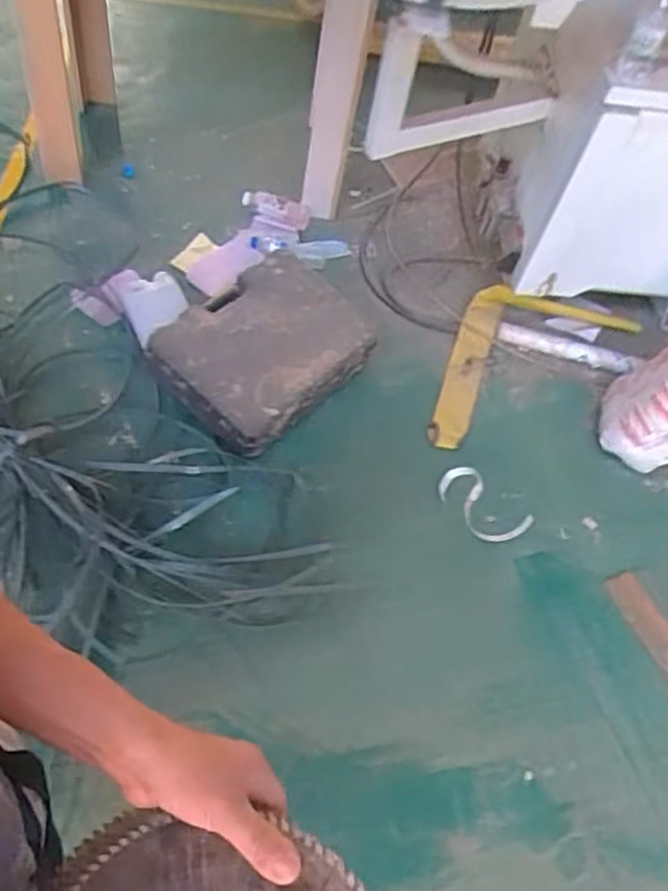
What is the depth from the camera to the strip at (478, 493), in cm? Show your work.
Edge pixels: (442, 475), (518, 537)
True size across the line of sight ≈ 21.9 cm
Size in the image = √((518 - 442)² + (537 - 475)²) = 98 px
Focal length ≈ 730 px
Distance = focal length × true size / size in the image = 730 × 21.9 / 98 = 163.1 cm
